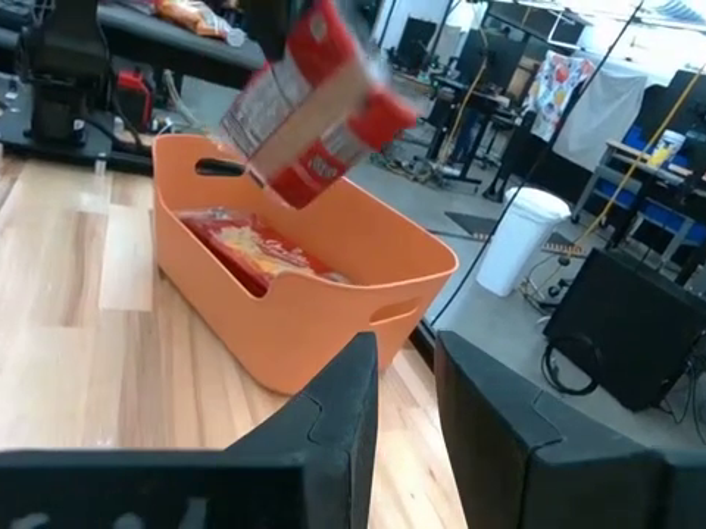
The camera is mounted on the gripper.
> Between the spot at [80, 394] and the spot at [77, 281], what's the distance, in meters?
about 0.136 m
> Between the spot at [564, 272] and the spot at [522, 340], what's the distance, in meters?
about 1.013 m
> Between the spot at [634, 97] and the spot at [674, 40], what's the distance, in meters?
about 0.604 m
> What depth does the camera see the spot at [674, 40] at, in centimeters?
about 427.2 cm
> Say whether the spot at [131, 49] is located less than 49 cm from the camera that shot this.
no
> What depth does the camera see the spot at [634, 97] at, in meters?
about 4.745 m
